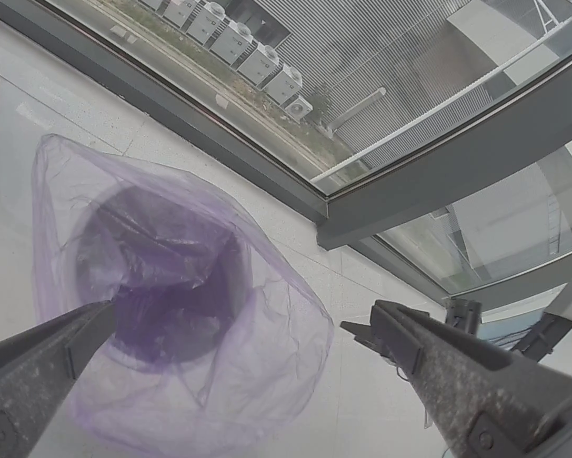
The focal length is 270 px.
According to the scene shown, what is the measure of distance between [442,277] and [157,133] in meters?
1.61

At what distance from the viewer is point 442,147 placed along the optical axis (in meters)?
0.69

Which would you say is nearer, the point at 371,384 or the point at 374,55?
the point at 374,55

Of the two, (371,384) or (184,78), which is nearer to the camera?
(184,78)

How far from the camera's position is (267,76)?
560 millimetres

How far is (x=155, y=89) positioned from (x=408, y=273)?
1308mm

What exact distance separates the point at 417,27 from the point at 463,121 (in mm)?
307

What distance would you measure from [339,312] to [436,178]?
0.49 meters

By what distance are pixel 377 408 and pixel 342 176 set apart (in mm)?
819

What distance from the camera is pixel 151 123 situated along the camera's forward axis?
1.863 feet

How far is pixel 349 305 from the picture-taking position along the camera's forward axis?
0.94m

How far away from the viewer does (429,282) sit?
1.50m

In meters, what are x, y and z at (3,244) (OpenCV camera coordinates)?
(-0.437, 0.049, 0.295)

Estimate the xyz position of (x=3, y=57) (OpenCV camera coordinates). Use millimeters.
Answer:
(-585, -337, 304)

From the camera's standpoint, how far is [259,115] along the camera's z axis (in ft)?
2.14

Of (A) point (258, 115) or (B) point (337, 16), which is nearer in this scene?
(B) point (337, 16)

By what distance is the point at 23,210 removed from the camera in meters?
0.33

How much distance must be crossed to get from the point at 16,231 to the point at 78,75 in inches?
15.21

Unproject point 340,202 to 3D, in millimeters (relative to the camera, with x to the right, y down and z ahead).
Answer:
(180, -83, 900)

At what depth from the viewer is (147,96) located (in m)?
0.52

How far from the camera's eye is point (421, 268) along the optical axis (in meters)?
1.39
